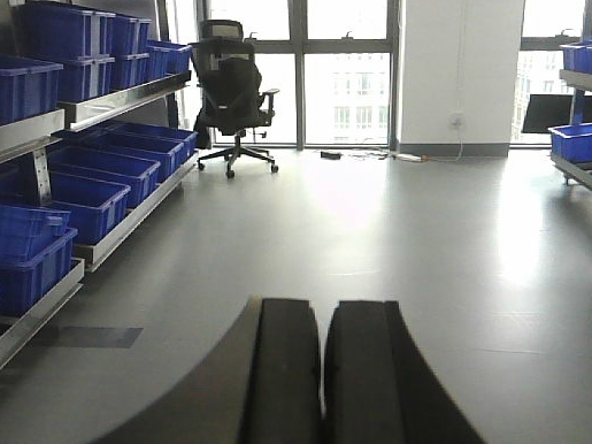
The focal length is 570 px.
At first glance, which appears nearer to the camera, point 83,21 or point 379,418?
point 379,418

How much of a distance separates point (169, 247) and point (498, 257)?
151.9 centimetres

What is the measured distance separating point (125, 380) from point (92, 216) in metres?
0.812

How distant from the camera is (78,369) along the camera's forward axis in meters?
1.692

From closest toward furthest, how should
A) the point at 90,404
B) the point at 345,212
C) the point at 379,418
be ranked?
the point at 379,418 < the point at 90,404 < the point at 345,212

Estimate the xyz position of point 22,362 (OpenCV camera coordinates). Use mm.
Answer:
(-819, 422, 1738)

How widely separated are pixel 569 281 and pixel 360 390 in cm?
254.4

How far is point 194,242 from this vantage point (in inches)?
108.12

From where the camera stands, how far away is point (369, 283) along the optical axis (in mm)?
2313

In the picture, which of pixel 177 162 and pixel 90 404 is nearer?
pixel 90 404

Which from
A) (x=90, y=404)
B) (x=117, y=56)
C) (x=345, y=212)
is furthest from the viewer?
(x=345, y=212)

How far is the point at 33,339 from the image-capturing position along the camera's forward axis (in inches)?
73.02

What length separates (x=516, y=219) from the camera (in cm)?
310.9

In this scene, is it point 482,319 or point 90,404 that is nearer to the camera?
point 90,404

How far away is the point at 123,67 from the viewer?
260.5cm

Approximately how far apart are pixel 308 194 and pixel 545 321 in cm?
181.0

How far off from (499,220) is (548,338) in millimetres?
1248

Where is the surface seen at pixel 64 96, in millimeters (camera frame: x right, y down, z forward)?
(-865, -473, 2147)

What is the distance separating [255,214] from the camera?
10.380 feet

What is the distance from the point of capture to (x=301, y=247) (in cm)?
266.9

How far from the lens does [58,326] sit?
1.957 meters

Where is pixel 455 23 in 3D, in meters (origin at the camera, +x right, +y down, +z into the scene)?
(1.233, -1.533, 4.361)

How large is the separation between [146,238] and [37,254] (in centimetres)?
104.6
